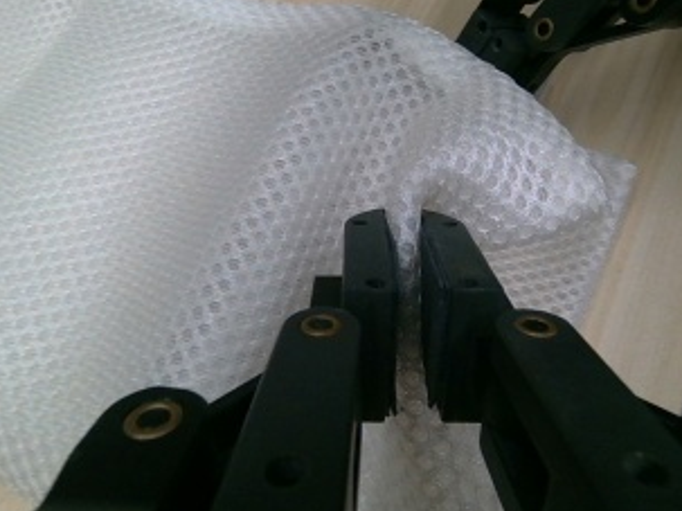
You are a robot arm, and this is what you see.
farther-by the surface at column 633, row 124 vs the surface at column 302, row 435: 11.2 centimeters
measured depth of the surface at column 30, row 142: 16.7 centimeters
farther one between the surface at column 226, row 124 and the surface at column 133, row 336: The surface at column 226, row 124
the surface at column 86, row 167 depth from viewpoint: 16.1 centimeters
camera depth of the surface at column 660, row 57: 17.6 centimeters
